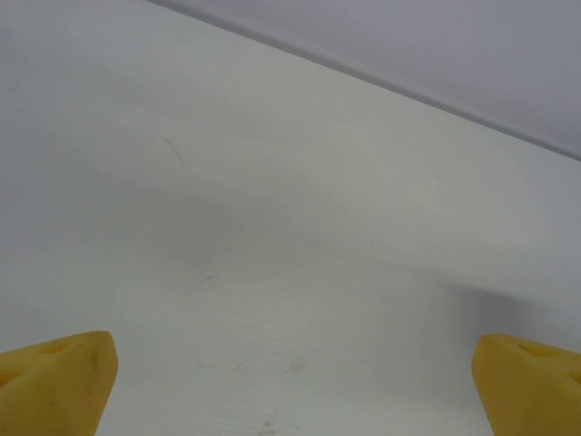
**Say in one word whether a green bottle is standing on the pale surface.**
No

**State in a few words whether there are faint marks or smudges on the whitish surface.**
Yes, there are some

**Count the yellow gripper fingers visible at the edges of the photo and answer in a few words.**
Two fingers

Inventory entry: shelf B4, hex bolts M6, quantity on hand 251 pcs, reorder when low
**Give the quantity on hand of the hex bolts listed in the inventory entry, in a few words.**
251 pcs

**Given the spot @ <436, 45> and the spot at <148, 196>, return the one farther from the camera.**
spot @ <436, 45>

